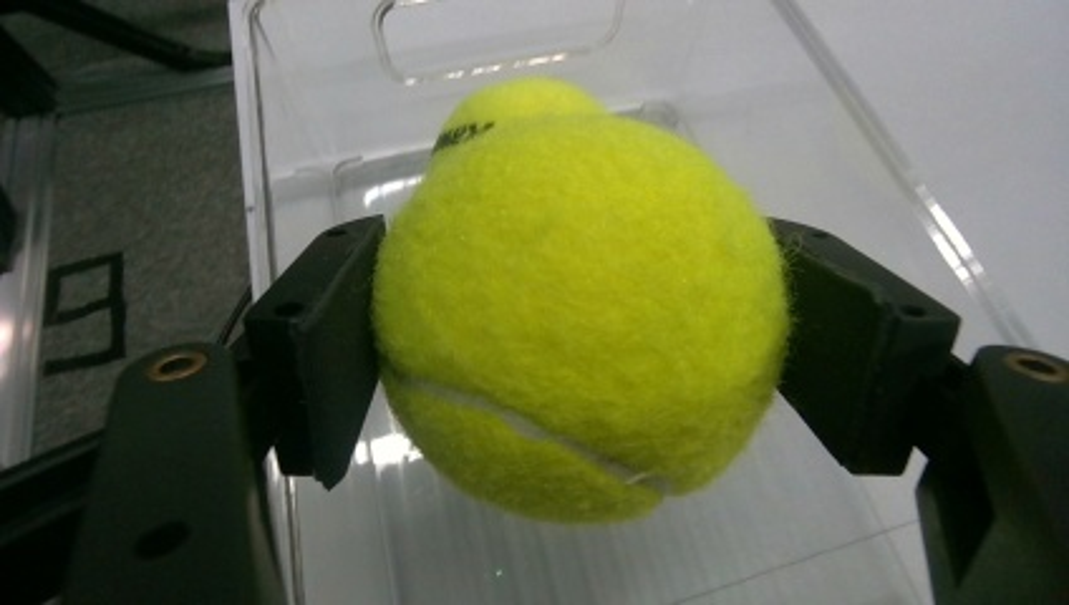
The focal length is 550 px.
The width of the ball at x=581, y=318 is 6.8 centimetres.
